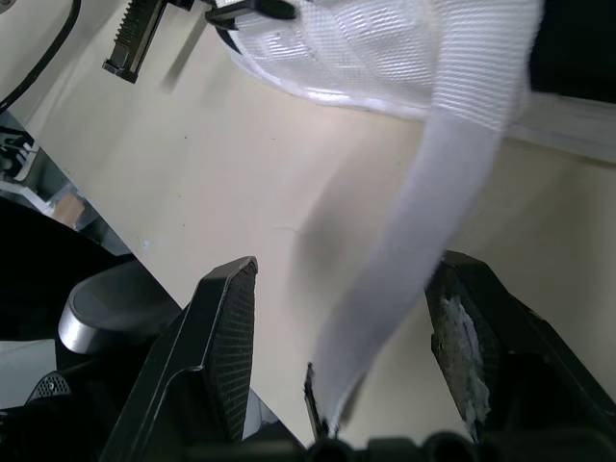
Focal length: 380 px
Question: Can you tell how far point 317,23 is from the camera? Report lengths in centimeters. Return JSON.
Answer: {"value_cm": 9.6}

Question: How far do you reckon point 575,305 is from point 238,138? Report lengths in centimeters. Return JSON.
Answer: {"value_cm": 13.2}

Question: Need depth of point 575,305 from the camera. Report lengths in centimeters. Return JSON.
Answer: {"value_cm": 8.8}

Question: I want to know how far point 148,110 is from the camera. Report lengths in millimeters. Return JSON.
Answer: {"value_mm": 196}

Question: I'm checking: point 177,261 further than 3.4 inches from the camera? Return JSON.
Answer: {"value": true}

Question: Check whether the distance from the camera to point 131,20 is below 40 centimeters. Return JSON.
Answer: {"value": true}

